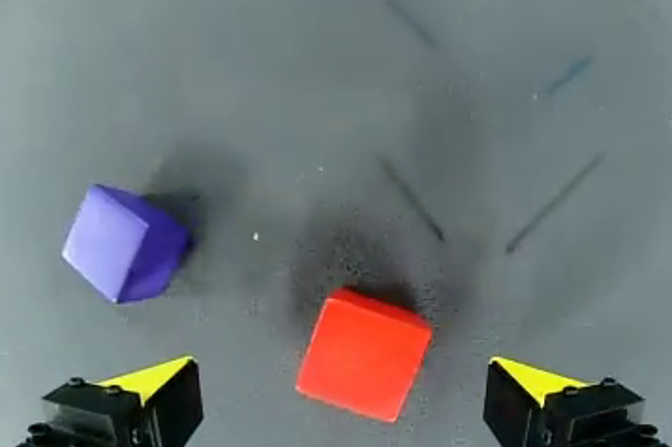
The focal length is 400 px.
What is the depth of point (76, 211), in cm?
14.2
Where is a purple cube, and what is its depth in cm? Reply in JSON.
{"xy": [122, 241], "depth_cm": 10.8}
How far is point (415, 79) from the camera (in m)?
0.138
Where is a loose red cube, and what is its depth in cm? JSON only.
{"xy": [365, 354], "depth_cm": 10.1}
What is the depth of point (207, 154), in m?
0.140
